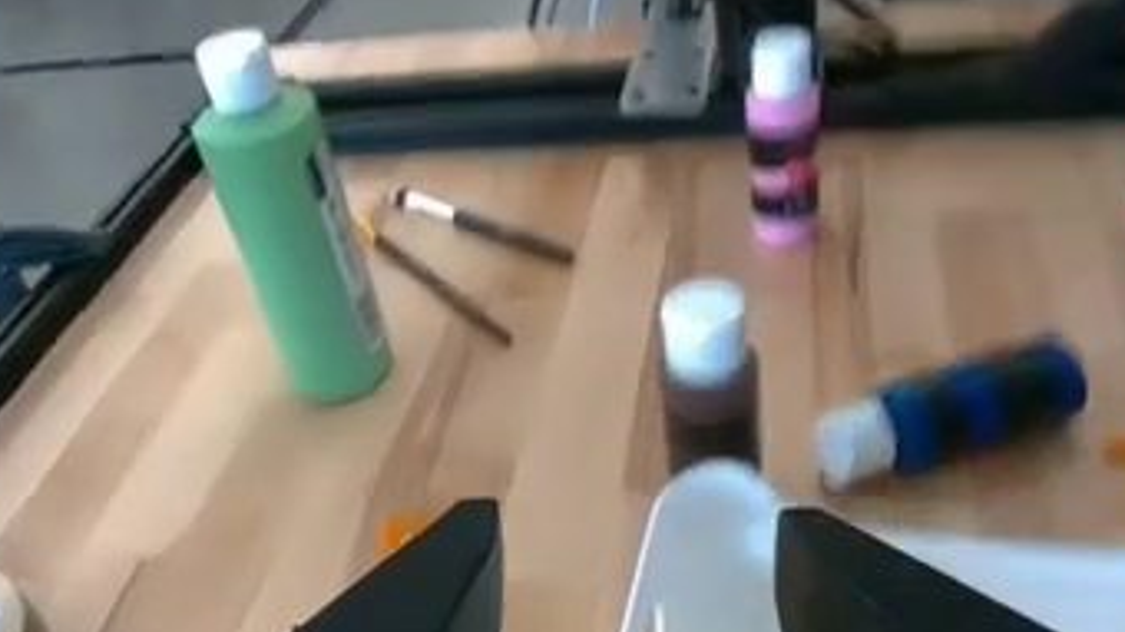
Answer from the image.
If you cropped inward from the left edge of this photo, which would be cut off first, the small dark brown bottle at (713, 368) or the green bottle at (256, 130)?
Options: the small dark brown bottle | the green bottle
the green bottle
For a vector drawn from the green bottle at (256, 130) to the small dark brown bottle at (713, 368) in image coordinates, does its horizontal component point right or left?
Options: right | left
right
